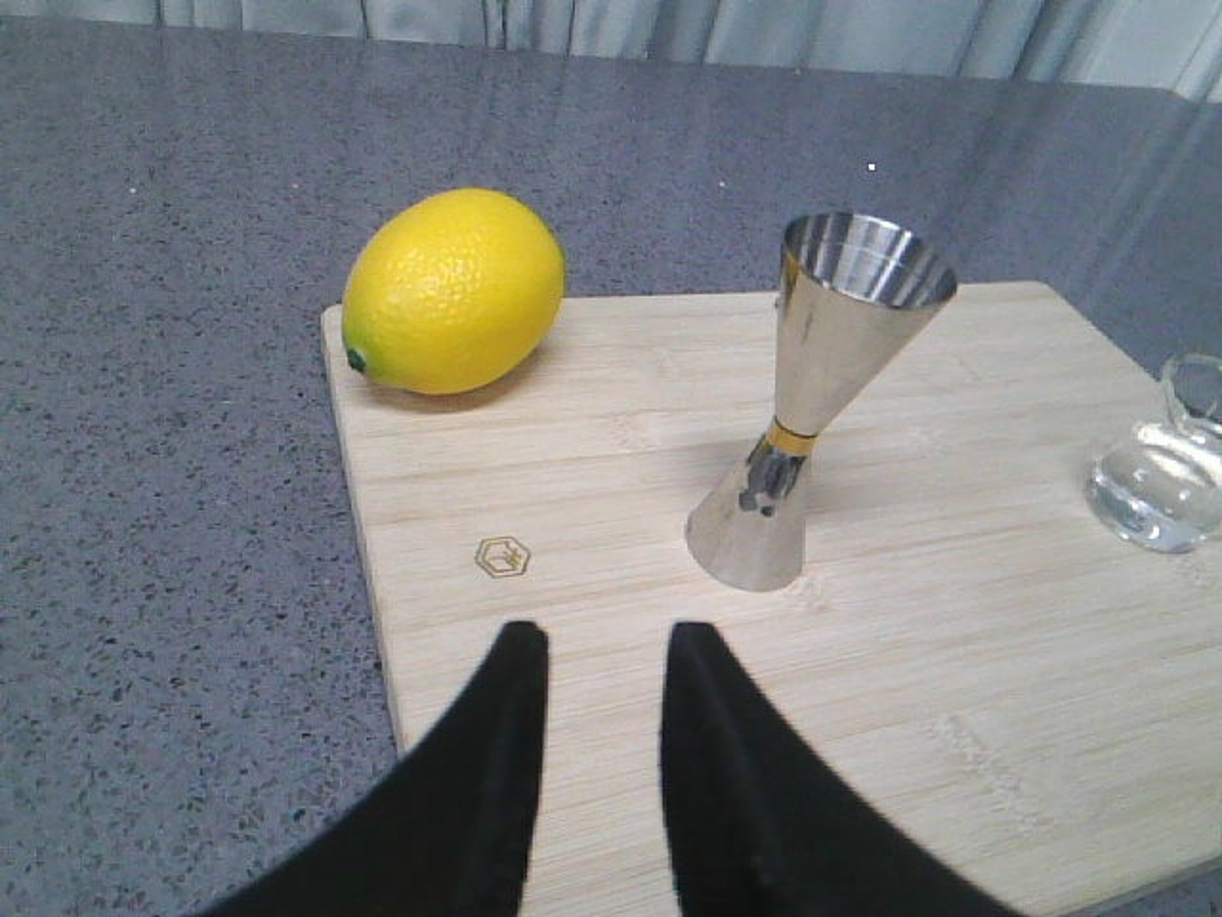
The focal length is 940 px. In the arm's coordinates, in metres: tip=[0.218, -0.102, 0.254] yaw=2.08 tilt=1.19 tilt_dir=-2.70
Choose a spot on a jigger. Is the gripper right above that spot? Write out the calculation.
Jigger: pixel (814, 430)
Where the gripper would land: below the image
Gap right in the image ≈ 0.077 m
Gap up in the image ≈ 0.139 m
Image right, in the arm's axes = (cos(yaw), sin(yaw)) = (cos(2.08), sin(2.08)) = (-0.487, 0.873)
Image up, in the arm's axes = (-sin(yaw), cos(yaw)) = (-0.873, -0.487)
Move = gap right · image right + gap up · image up = 0.077 · (-0.487, 0.873) + 0.139 · (-0.873, -0.487) = (-0.159, 0.000) m
Target = tip + move = (0.218, -0.102) + (-0.159, 0.000) = (0.059, -0.102) m
Length of the move = √((-0.159)² + 0.000²) = 0.159 m
Lined up (within 0.02 m)? 0.159 ≥ 0.02, so no
